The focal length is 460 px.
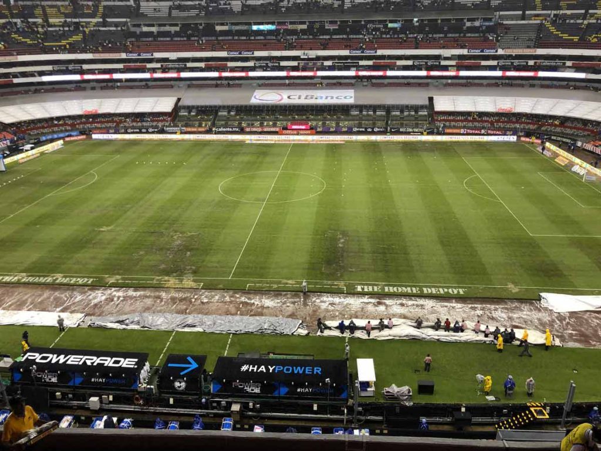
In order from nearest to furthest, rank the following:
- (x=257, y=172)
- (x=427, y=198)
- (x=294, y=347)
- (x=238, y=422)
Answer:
(x=238, y=422) < (x=294, y=347) < (x=427, y=198) < (x=257, y=172)

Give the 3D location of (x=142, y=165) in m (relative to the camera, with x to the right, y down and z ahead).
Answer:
(-22.26, -8.38, 64.25)

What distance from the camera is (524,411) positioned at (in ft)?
68.3

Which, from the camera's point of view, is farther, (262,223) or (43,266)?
(262,223)

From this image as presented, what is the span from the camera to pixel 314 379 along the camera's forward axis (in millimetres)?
21969

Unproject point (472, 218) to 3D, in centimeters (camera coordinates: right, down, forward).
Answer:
(1688, -72, 4475)

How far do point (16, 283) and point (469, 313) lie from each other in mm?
33231

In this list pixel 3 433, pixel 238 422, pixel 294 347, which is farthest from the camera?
pixel 294 347

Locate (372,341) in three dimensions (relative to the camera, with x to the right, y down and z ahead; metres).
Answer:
(4.43, 7.08, 27.89)

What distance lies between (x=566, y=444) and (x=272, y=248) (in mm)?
35564

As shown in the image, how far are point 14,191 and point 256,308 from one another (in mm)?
38977

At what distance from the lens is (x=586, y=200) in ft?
159

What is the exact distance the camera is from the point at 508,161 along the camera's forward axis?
6322cm

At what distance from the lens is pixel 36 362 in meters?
23.1

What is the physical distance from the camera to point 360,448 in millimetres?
4480

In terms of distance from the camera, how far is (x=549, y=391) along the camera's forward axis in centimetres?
2342

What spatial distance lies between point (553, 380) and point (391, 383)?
8605 millimetres

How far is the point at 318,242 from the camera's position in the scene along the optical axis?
40.4 m

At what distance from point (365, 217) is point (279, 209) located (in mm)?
9064

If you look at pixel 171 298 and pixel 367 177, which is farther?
pixel 367 177

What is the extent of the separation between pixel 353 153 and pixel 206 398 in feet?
173

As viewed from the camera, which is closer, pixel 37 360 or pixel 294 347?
pixel 37 360

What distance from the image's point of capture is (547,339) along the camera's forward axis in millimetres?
26750
